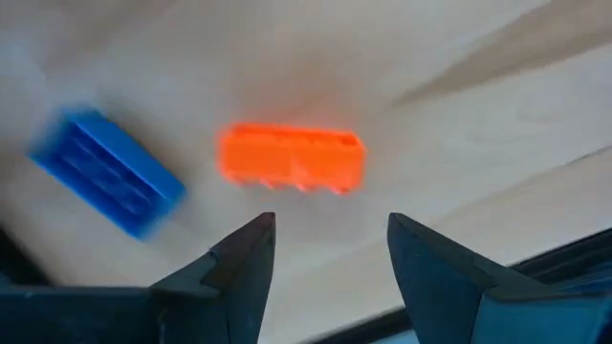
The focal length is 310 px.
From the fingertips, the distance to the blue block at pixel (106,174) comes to 0.120 meters.
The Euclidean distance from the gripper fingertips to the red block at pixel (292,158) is 0.039 meters.
